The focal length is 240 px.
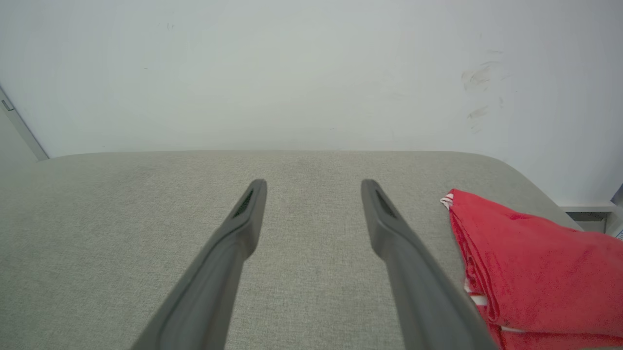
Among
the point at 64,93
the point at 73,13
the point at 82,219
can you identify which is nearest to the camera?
the point at 82,219

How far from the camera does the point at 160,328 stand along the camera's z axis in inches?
2.04

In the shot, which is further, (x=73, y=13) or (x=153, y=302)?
(x=73, y=13)

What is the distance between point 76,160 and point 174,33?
0.378m

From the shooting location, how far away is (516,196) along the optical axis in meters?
0.347

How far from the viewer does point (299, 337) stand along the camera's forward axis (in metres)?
0.201

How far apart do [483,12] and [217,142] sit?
723mm

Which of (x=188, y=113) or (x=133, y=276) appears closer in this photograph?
(x=133, y=276)

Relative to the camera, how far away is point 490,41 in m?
0.513

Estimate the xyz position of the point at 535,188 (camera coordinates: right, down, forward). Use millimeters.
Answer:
(371, 26, 381)

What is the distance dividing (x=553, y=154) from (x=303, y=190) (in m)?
0.728

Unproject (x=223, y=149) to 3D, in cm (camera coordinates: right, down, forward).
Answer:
(-26.4, -7.0, 71.6)

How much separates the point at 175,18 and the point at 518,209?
767 millimetres

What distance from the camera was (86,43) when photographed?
1.954ft

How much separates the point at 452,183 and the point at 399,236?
35.4 centimetres

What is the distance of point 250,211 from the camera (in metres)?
0.087

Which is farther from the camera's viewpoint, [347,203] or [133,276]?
[347,203]

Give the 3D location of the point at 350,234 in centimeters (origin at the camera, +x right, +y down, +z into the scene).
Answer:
(4.8, 7.5, 28.8)

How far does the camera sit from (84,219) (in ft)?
1.088

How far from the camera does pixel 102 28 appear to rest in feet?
1.881

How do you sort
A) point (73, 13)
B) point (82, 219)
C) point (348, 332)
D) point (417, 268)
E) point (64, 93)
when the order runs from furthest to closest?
point (64, 93), point (73, 13), point (82, 219), point (348, 332), point (417, 268)

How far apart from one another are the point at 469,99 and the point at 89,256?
77.9 centimetres

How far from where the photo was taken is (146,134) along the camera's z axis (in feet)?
2.364
